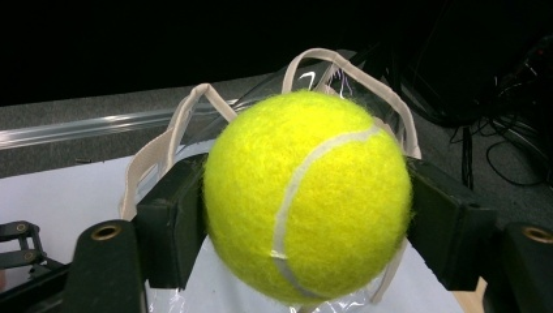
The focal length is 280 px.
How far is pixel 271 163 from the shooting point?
0.071 m

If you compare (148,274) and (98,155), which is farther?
(98,155)

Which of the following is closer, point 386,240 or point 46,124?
point 386,240

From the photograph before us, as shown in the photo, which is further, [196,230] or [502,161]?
[502,161]

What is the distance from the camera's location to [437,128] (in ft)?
4.827

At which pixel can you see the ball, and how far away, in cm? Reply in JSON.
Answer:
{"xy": [305, 196], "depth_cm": 6.9}

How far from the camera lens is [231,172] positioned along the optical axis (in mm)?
75

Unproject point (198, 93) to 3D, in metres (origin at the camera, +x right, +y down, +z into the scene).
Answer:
(-0.062, -0.050, 0.227)

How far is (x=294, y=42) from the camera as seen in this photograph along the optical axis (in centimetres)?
136.7

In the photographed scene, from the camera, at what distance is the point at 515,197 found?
1.265 metres

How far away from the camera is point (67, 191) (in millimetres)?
348

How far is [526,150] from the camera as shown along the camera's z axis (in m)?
1.437

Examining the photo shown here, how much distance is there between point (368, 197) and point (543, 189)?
174.1 cm

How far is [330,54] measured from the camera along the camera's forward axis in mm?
306

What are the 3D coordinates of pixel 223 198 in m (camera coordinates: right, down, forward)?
(-0.014, 0.012, 0.076)

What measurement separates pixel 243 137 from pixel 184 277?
4.0 centimetres

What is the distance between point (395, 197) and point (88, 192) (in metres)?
0.386
